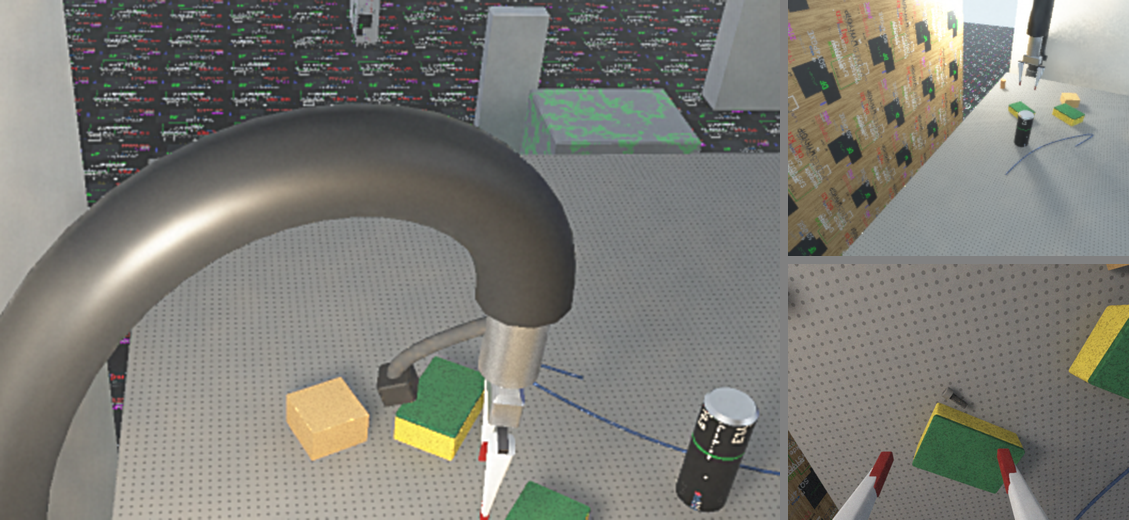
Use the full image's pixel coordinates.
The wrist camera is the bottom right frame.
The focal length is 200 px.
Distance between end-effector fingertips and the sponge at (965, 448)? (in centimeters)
8.5 cm
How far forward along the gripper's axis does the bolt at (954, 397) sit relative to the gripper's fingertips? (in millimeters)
93 mm
